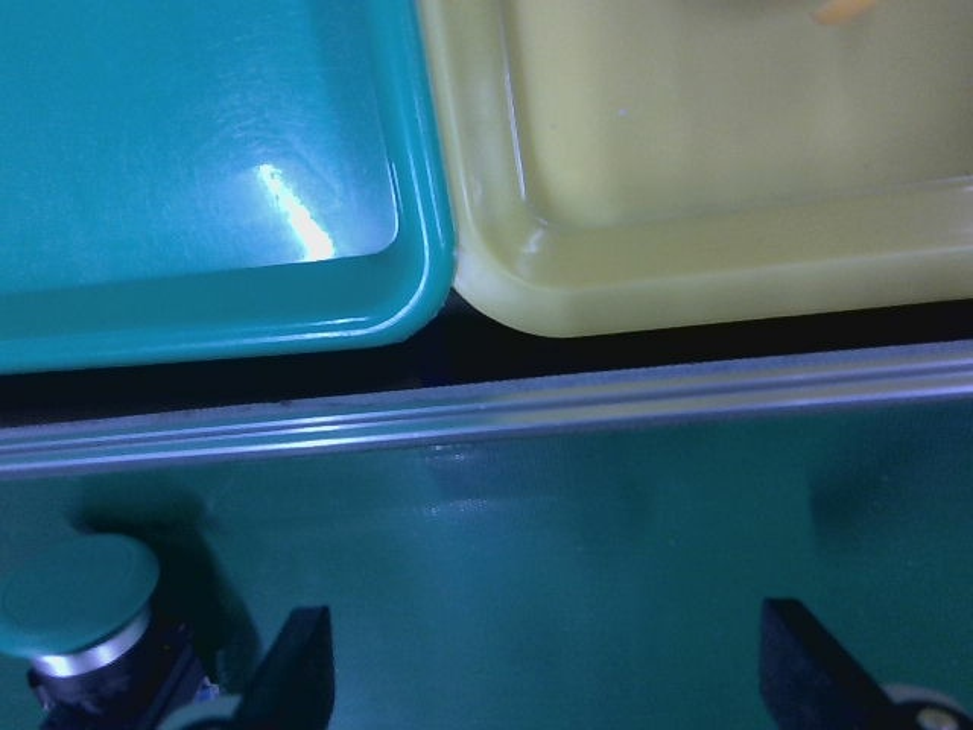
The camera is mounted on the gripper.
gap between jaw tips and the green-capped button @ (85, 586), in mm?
131 mm

